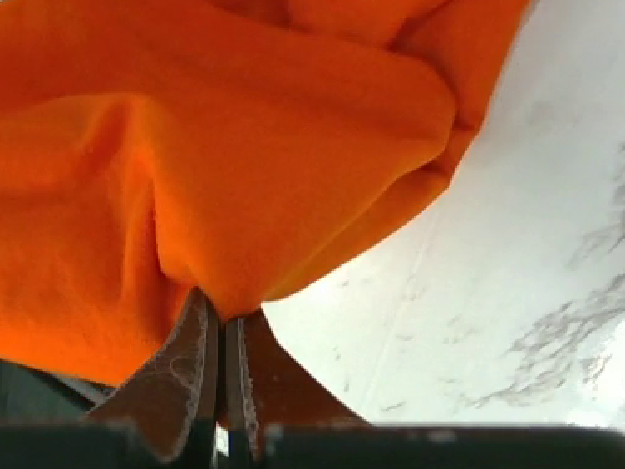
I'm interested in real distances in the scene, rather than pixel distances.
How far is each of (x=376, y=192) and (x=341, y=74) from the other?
7.2 cm

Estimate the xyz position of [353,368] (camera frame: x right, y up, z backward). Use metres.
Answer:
(0.018, -0.063, -0.313)

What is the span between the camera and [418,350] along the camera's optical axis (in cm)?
29.7

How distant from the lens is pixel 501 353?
0.283 metres

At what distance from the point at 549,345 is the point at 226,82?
0.540ft

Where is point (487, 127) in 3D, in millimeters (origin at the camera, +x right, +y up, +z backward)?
(68, 42, -262)

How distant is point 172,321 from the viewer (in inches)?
5.98

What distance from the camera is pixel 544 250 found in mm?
265

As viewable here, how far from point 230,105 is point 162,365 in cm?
13.3

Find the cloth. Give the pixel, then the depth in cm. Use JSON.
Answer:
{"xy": [120, 162], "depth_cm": 15.9}

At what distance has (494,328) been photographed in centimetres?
28.1

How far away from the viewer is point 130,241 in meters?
0.154

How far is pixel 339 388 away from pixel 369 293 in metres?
0.053

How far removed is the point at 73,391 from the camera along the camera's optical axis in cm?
40.8

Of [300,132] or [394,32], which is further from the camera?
[394,32]

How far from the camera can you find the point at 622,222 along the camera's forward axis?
0.251 m

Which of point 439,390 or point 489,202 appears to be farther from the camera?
point 439,390

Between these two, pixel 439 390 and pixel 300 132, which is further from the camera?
pixel 439 390
